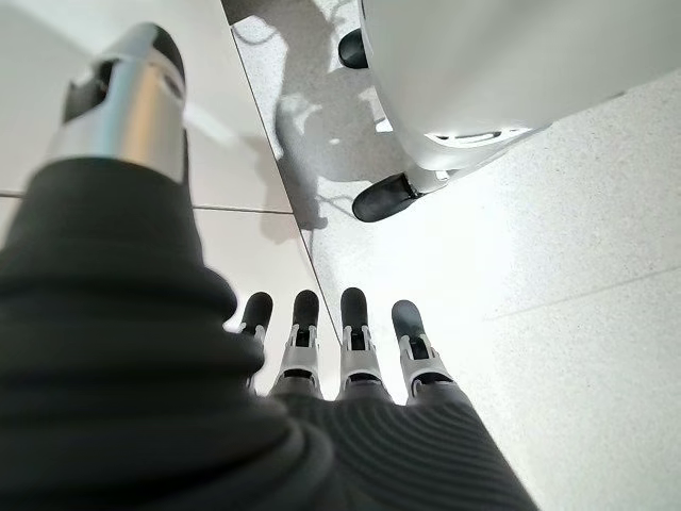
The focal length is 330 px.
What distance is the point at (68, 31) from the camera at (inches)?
9in
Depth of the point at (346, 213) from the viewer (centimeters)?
61cm
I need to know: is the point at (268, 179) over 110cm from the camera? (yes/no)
no
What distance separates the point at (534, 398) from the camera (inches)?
22in
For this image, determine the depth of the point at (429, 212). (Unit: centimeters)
59cm
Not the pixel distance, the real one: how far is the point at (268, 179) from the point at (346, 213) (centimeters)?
16cm
